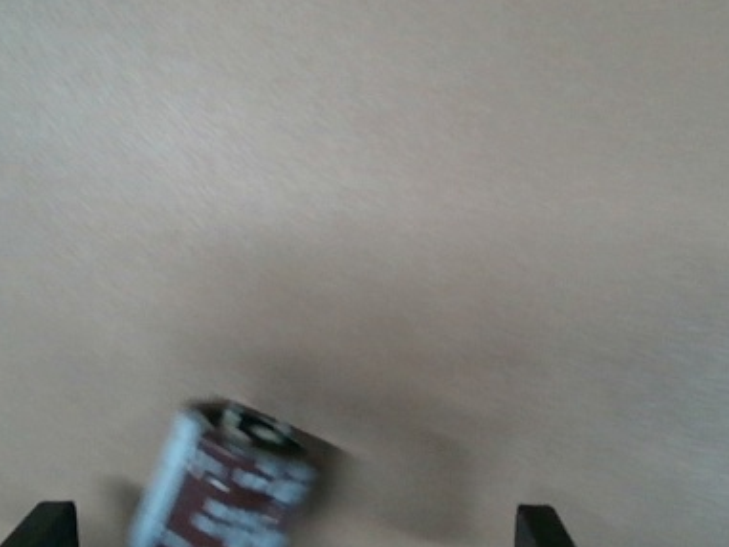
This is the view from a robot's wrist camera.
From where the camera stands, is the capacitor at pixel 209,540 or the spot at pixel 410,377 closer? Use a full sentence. Of the spot at pixel 410,377 and the capacitor at pixel 209,540, the one nearer the lens is the capacitor at pixel 209,540.
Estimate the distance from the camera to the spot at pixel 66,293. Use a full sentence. From the viewpoint of this photo, the spot at pixel 66,293 is 162 mm away.
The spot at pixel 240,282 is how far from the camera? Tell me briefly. The depth of the spot at pixel 240,282 is 161 mm.
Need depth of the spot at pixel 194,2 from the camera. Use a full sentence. The spot at pixel 194,2 is at a depth of 159 mm.
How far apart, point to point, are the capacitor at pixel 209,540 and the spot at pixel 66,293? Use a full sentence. Measured in 3D, the distance from the capacitor at pixel 209,540 to the spot at pixel 66,293 is 64 mm.
